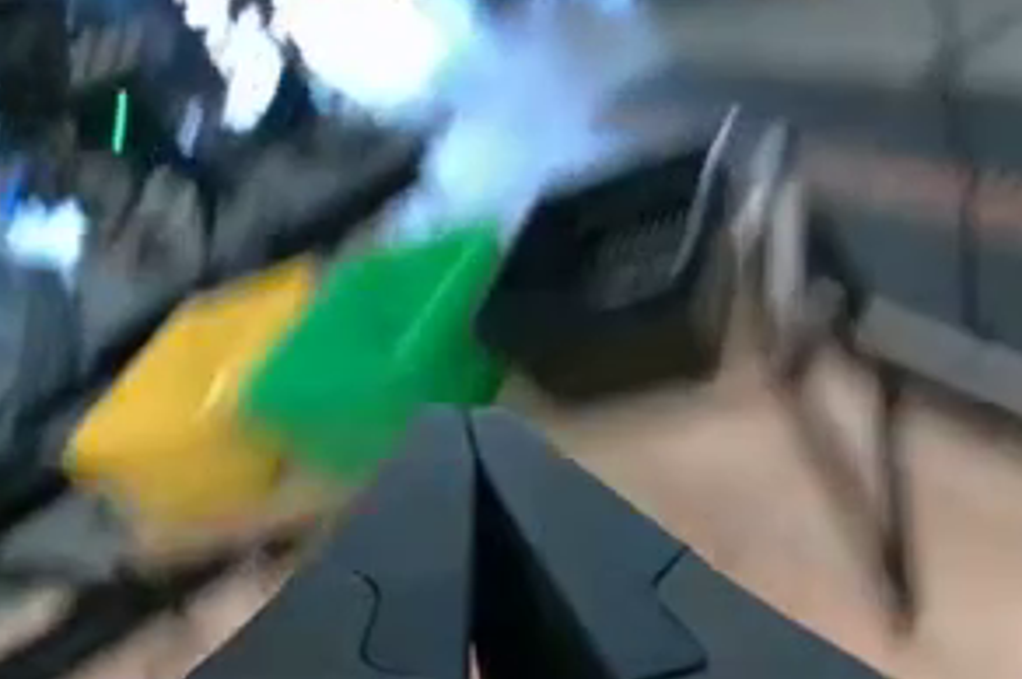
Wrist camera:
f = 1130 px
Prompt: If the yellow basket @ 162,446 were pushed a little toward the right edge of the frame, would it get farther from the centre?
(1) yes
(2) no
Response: 2

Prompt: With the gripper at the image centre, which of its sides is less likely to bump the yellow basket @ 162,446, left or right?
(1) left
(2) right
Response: 2

